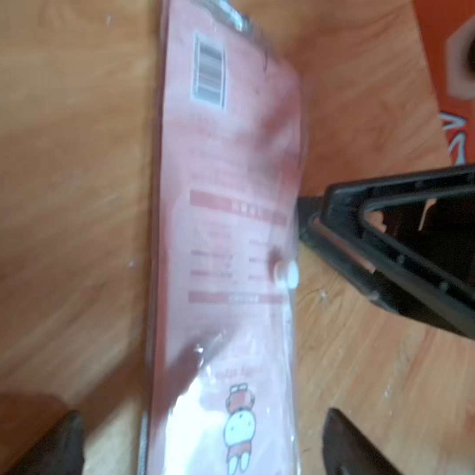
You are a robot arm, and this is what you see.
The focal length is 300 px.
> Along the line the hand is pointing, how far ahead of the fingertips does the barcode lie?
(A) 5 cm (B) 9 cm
(B) 9 cm
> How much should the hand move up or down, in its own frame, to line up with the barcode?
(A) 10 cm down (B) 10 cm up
(B) 10 cm up
